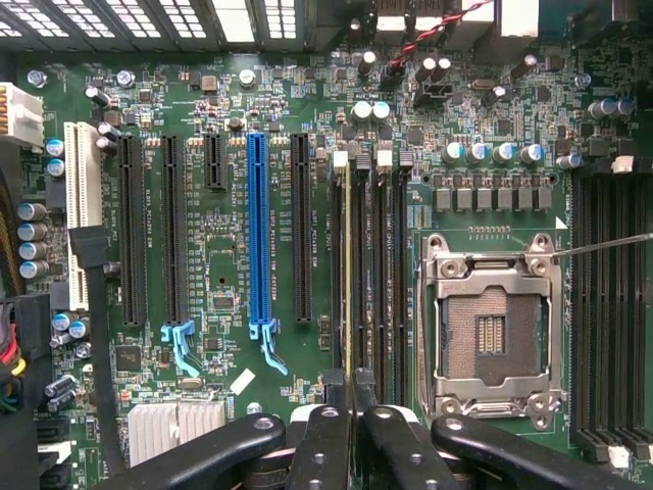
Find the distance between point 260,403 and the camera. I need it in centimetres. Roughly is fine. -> It's about 20 centimetres away.
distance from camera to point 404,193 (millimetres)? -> I'd say 199 millimetres.
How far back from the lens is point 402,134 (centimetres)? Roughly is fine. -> Close to 20 centimetres.
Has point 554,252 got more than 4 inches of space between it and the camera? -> Yes.
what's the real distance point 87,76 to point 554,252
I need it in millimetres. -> I'd say 247 millimetres.
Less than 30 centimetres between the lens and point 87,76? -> Yes.
